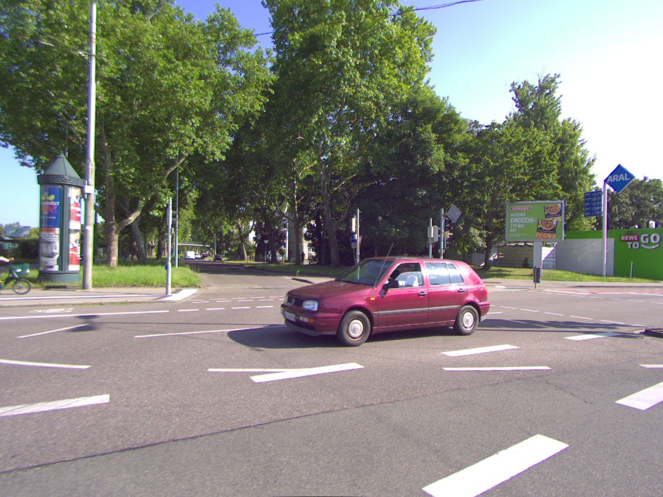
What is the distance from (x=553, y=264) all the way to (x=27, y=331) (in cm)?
4021

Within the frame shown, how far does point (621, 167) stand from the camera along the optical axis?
2970 cm

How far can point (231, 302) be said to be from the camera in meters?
11.5

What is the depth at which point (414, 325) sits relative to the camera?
720 centimetres

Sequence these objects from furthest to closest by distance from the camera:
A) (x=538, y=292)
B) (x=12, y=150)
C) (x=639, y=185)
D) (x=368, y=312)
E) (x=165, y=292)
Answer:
(x=639, y=185) > (x=12, y=150) > (x=538, y=292) > (x=165, y=292) > (x=368, y=312)

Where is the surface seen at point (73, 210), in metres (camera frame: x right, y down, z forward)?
(-10.99, -1.55, 17.07)

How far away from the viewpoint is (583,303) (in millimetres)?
12538

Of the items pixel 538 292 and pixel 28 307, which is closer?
pixel 28 307

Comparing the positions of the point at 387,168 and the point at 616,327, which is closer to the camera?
the point at 616,327

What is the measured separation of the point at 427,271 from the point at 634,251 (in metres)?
32.9

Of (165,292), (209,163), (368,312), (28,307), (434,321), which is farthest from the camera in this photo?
(209,163)

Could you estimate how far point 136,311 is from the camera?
31.1 ft

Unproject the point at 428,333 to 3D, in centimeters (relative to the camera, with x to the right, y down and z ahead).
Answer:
(174, 147, 737)

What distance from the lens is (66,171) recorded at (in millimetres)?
16839

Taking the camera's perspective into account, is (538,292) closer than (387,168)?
Yes

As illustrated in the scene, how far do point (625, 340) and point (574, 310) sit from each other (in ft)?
13.2

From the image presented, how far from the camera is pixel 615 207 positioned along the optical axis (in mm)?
68811

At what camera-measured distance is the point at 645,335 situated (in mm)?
7640

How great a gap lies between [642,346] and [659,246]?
101 ft

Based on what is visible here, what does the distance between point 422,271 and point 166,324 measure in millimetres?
4931

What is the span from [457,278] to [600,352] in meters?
2.59

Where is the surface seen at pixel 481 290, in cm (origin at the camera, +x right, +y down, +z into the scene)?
(284, 78, 782)

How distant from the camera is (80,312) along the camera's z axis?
29.8 ft
